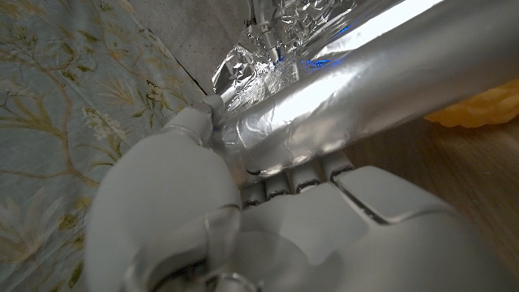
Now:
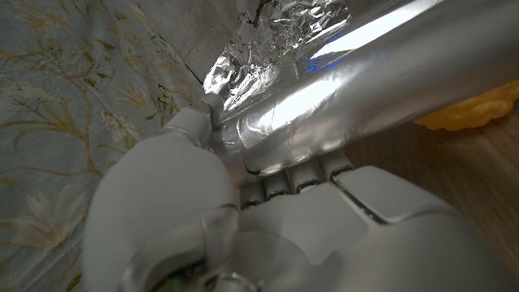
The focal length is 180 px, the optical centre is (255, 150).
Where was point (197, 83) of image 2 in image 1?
[189, 80]
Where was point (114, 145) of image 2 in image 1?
[97, 144]
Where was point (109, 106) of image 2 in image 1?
[91, 102]
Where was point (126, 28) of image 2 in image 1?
[112, 20]
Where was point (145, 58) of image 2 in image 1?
[133, 52]
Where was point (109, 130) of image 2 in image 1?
[91, 128]
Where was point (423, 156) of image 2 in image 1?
[438, 155]
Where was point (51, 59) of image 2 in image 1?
[23, 49]
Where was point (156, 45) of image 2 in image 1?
[144, 38]
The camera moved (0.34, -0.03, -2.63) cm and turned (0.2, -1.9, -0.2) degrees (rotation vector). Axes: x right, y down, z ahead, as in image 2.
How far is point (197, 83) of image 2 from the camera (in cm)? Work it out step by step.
Same point in image 1: (189, 80)
Lens distortion: small, but non-square pixels can throw off triangulation
Estimated depth ~ 85.9 cm
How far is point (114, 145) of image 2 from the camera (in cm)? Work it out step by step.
Same point in image 1: (97, 144)
Lens distortion: small
Without the rotation = (97, 144) rotated by (-0.2, 1.9, 0.2) degrees = (107, 144)
Parallax in x = 107 - 114 = -7 px, too small to triangulate
Estimated depth ~ 47.8 cm
